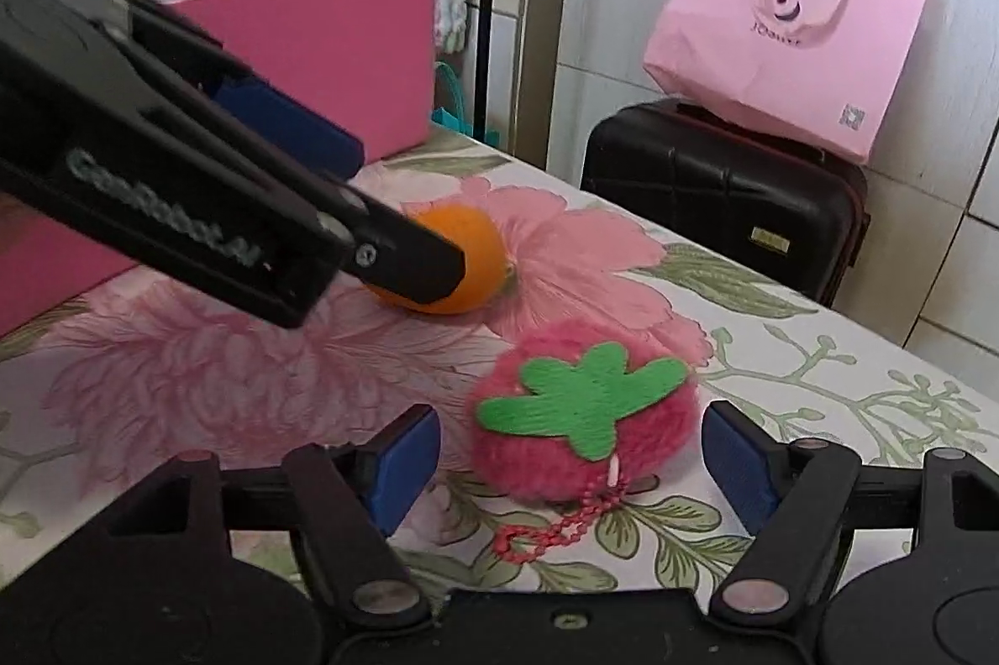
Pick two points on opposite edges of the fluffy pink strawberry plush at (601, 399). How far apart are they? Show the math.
Actual size ≈ 5.9 cm
Endpoints: (472, 439), (690, 373)
Size in the image = sqrt((690 - 472)^2 + (439 - 373)^2) = 228 px
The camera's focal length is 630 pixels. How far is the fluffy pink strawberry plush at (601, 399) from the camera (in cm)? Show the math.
Distance = focal length * actual size / size in the image = 630 * 5.9 / 228 = 16.3 cm
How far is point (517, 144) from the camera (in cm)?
131.0
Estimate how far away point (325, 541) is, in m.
0.066
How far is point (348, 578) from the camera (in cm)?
5.9
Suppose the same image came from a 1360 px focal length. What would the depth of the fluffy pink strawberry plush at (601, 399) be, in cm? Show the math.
Distance = focal length * actual size / size in the image = 1360 * 5.9 / 228 = 35.2 cm
